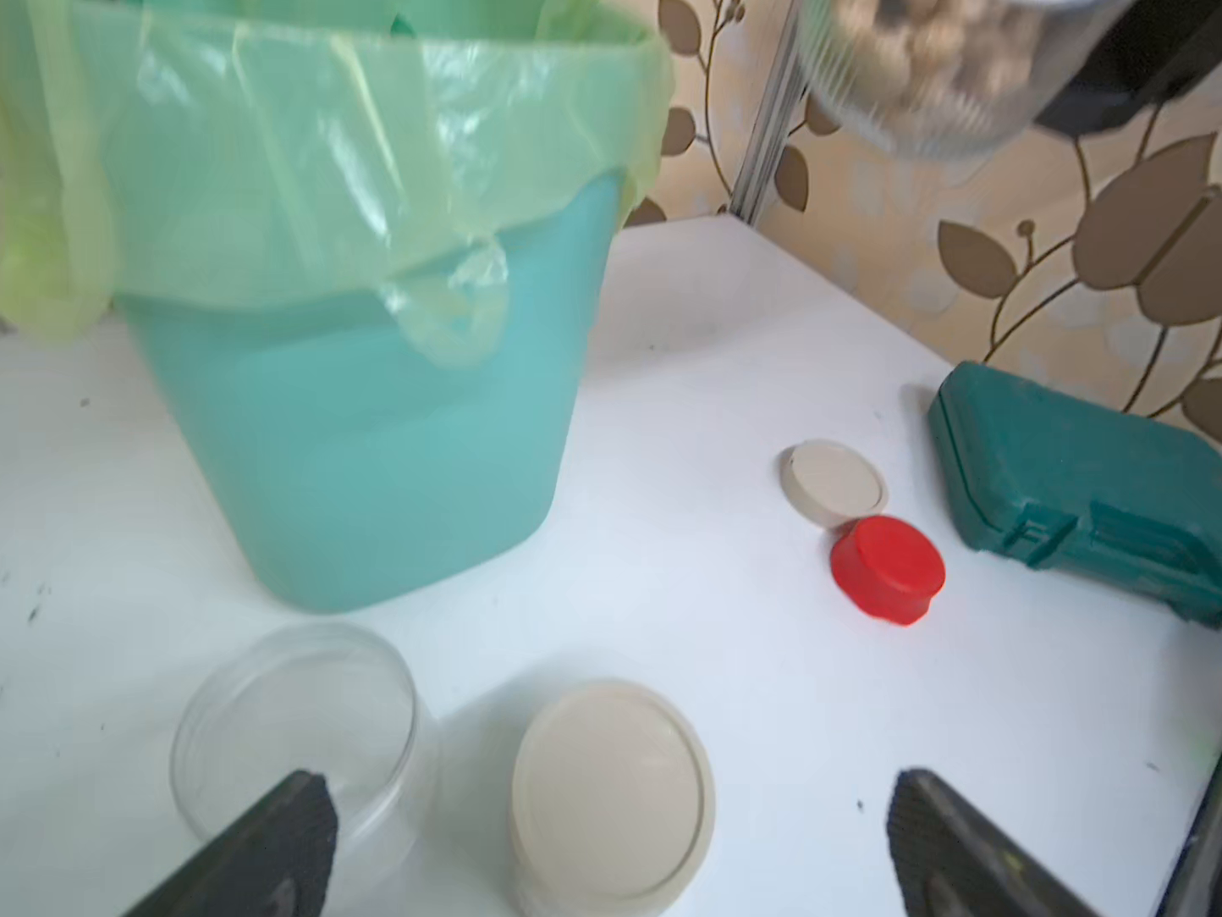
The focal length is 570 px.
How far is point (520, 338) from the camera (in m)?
0.234
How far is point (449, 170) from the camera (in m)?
0.152
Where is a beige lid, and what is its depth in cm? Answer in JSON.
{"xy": [610, 798], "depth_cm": 21.3}
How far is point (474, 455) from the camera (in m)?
0.272
